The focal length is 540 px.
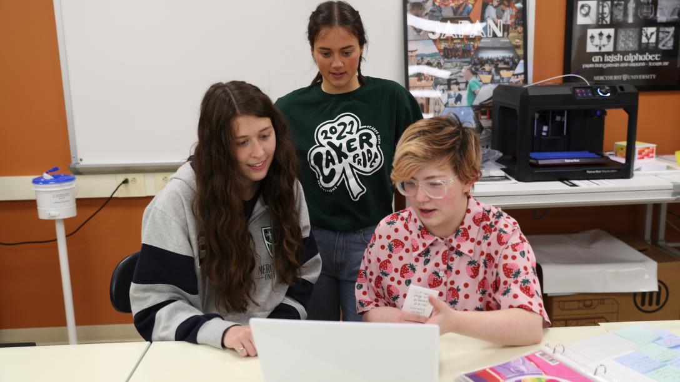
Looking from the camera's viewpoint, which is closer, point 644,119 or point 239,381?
point 239,381

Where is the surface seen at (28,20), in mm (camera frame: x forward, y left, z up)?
(2488, 1439, 787)

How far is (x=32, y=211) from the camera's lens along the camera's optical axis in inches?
105

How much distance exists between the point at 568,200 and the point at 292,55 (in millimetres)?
1369

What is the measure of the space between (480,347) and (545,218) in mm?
1815

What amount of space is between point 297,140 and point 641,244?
1833mm

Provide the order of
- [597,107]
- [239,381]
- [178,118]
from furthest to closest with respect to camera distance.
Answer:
[178,118], [597,107], [239,381]

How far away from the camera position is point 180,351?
1.22 m

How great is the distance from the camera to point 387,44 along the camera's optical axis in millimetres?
2541

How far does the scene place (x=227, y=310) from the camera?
1406mm

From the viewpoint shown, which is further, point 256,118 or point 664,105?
point 664,105

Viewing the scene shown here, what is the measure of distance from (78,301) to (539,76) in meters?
2.59

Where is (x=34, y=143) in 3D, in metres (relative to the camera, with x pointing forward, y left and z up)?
(2.60, 1.48, 0.23)

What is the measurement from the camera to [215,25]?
249cm

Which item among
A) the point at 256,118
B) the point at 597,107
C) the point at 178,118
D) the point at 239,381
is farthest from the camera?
the point at 178,118

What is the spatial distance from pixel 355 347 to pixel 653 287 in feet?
6.30

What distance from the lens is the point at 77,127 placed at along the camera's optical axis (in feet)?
8.36

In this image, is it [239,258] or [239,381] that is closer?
[239,381]

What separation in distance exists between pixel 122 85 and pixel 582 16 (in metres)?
2.19

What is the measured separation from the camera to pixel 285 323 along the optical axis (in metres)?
0.86

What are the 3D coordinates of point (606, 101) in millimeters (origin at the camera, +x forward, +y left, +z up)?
(2137, -1057, 356)

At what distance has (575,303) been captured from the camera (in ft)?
7.50

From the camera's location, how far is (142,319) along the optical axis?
4.29 feet
